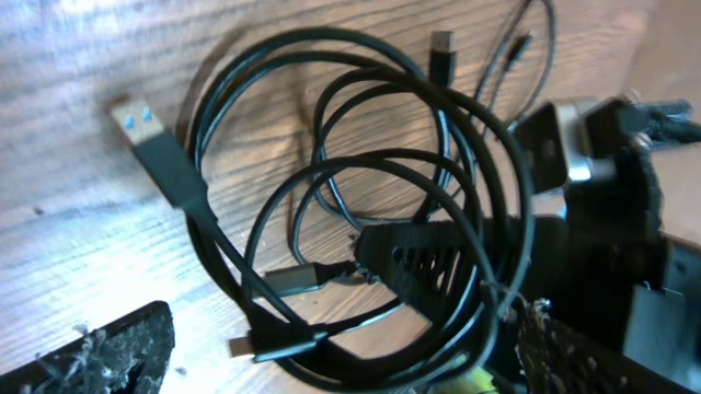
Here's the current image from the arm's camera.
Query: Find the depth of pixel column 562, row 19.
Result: Approx. 14.5 inches.
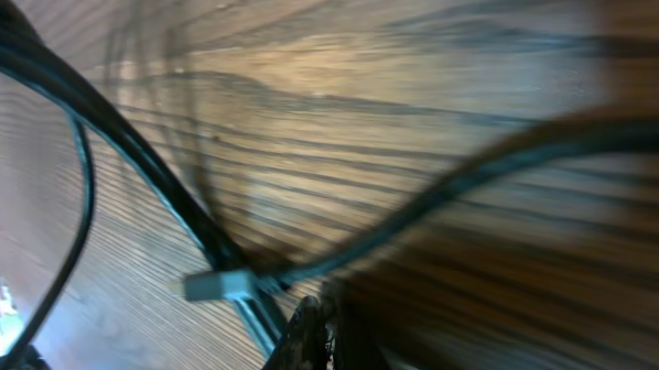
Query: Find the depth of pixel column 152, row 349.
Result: Approx. 8.5 inches.
